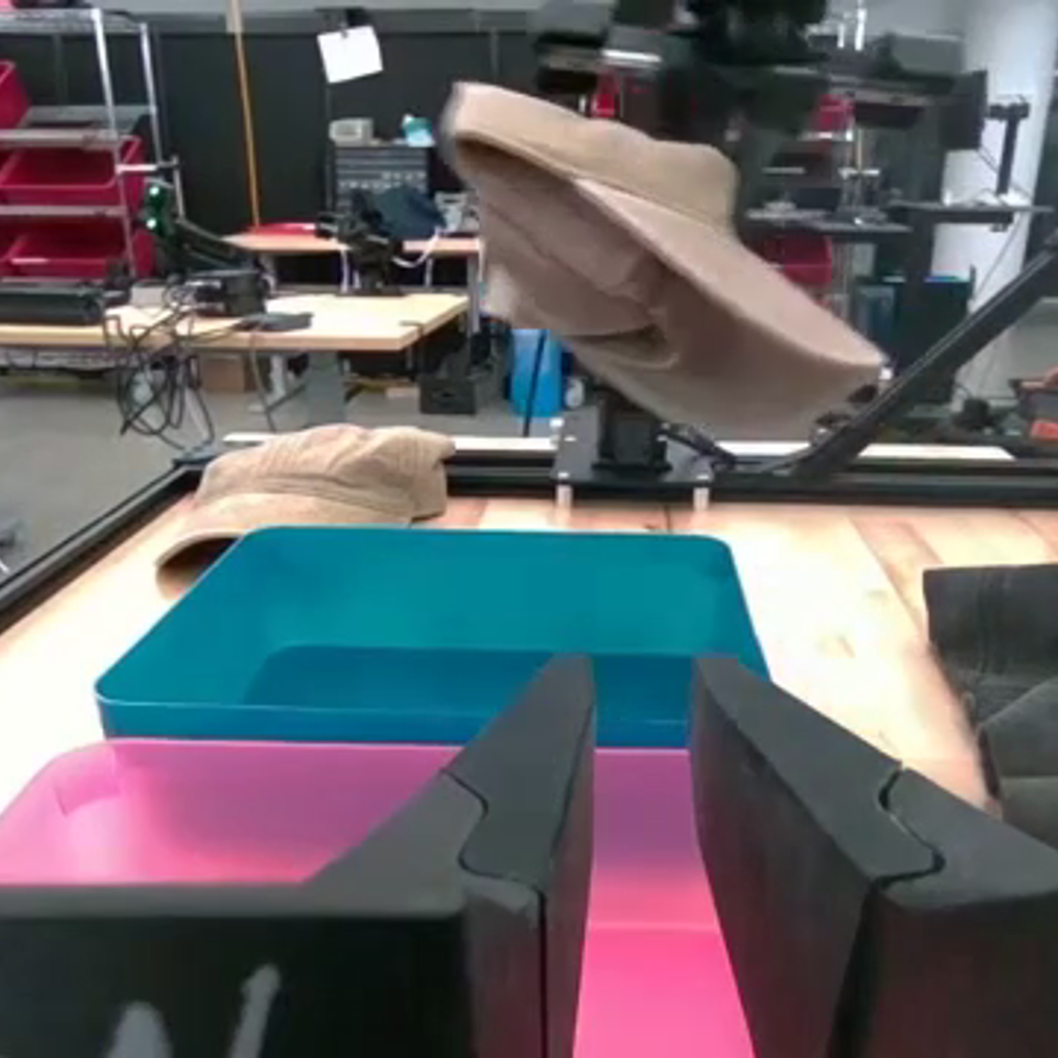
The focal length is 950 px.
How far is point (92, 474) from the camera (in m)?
3.583
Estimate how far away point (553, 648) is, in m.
0.527
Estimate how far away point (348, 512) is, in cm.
65.9
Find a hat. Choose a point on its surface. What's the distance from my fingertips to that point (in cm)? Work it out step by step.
Where the fingertips would meet: at (645, 703), depth: about 11.0 cm
Hat: at (336, 474), depth: about 67.2 cm
Ahead = object depth - fingertip depth = 67.2 - 11.0 = 56.2 cm
Right of the fingertips: about -16.6 cm
Down from the fingertips: about -6.3 cm
Straight-line distance = sqrt(ahead^2 + right^2 + down^2) = sqrt(56.2^2 + (-16.6)^2 + (-6.3)^2) = 58.9 cm
